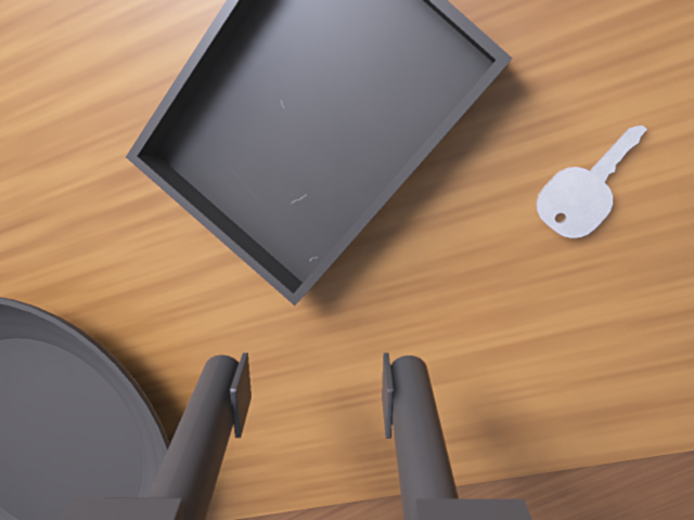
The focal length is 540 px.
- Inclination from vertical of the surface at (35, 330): 66°
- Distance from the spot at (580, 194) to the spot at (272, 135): 12 centimeters
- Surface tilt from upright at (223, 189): 90°
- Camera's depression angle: 71°
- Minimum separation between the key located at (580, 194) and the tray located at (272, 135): 4 centimeters
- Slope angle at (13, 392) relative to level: 0°
